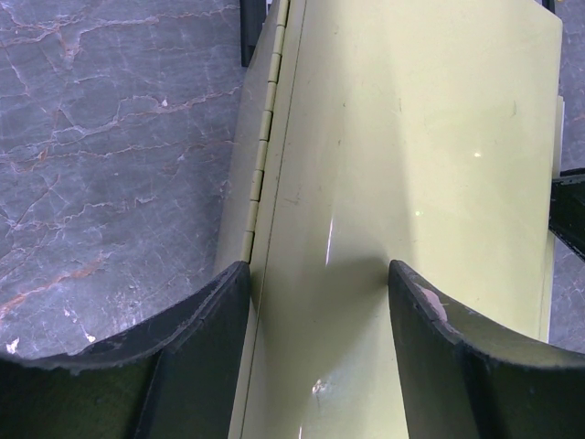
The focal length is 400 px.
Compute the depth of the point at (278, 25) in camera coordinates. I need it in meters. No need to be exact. 0.16 meters
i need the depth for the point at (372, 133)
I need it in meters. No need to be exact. 0.15 meters
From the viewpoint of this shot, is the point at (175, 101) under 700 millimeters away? Yes
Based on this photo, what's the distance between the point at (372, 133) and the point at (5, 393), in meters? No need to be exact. 0.13 meters
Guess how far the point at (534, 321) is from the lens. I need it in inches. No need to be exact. 7 inches
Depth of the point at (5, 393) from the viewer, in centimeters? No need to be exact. 4 centimeters
